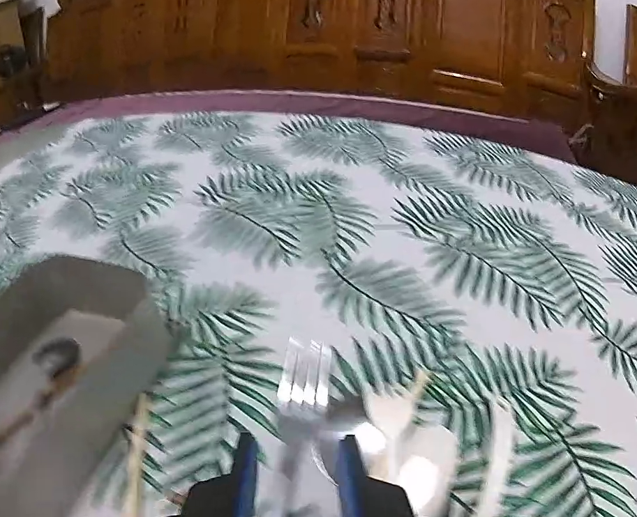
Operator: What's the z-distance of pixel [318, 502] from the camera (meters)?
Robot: Around 0.180 m.
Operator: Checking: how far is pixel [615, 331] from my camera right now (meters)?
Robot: Around 0.271 m.
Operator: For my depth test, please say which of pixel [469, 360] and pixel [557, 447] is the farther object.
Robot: Pixel [469, 360].
